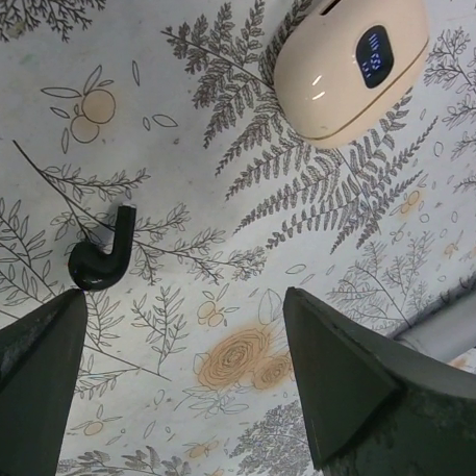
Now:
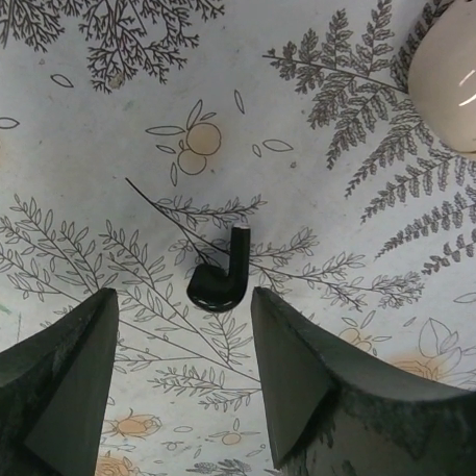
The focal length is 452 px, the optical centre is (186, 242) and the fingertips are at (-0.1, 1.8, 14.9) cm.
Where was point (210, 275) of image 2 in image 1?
[93, 252]
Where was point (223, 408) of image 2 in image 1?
[89, 396]
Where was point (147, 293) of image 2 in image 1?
[22, 272]
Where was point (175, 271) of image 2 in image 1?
[55, 247]
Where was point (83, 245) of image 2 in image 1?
out of view
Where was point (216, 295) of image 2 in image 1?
[97, 273]
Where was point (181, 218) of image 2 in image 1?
[67, 188]
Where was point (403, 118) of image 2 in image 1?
[264, 108]
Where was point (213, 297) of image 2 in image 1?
[93, 275]
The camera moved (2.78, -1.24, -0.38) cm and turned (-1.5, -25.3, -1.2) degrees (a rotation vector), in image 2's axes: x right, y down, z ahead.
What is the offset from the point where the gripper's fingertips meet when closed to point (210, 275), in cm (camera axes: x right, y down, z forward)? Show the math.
Same point in image 1: (93, 252)
Lens distortion: small
Corrected for the turn = (93, 252) rotated by (1.5, 25.3, 1.2) degrees = (296, 240)
Shift in x = 296 - 210 = 86 px
Pixels from centre = 296 - 186 = 110 px
Depth = (focal length · move right - pixels from centre · move ahead) / shift = (452 · 2.78 - 110 · (-0.38)) / 86 = (1256.56 - (-41.8)) / 86 = 1298.36 / 86 = 15.1 cm
Right of the camera = (x - centre x) · depth / focal length = (210 - 186) · 15.1 / 452 = 0.8 cm
Down from the camera = (y - centre y) · depth / focal length = (275 - 242) · 15.1 / 452 = 1.1 cm
From the fingertips = (right, down, depth) - fingertips = (0.8, 1.1, 15.1) - (-0.1, 1.8, 14.9) = (0.9, -0.7, 0.2) cm
Between the fingers? maybe
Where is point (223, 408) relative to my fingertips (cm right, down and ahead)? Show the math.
Same point in image 1: (89, 396)
Lens distortion: small
Corrected for the turn = (89, 396) rotated by (1.5, 25.3, 1.2) degrees = (289, 383)
Shift in x = 289 - 223 = 66 px
Pixels from centre = 289 - 186 = 103 px
Depth = (focal length · move right - pixels from centre · move ahead) / shift = (452 · 2.78 - 103 · (-0.38)) / 66 = (1256.56 - (-39.14)) / 66 = 1295.7 / 66 = 19.6 cm
Right of the camera = (x - centre x) · depth / focal length = (223 - 186) · 19.6 / 452 = 1.6 cm
Down from the camera = (y - centre y) · depth / focal length = (408 - 242) · 19.6 / 452 = 7.2 cm
From the fingertips = (right, down, depth) - fingertips = (1.6, 7.2, 19.6) - (-0.1, 1.8, 14.9) = (1.7, 5.4, 4.7) cm
Between the fingers? no
